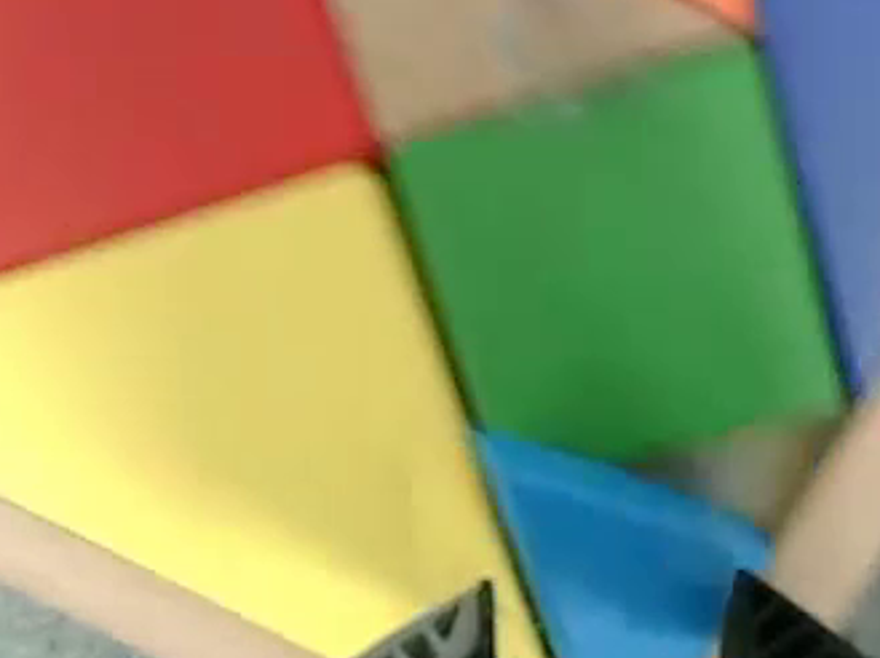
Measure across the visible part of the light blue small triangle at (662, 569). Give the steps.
Physical size ~ 2.6 cm
Endpoints: (541, 615), (762, 532)
Apparent size = sqrt((762 - 541)**2 + (615 - 532)**2) = 236 px
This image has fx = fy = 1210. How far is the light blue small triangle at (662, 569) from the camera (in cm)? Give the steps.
Depth = focal length * physical size / apparent size = 1210 * 2.6 / 236 = 13.3 cm
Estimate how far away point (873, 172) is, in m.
0.121
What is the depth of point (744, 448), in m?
0.131
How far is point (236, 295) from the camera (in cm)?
12.6
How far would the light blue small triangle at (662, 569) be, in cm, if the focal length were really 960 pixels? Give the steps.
Depth = focal length * physical size / apparent size = 960 * 2.6 / 236 = 10.6 cm
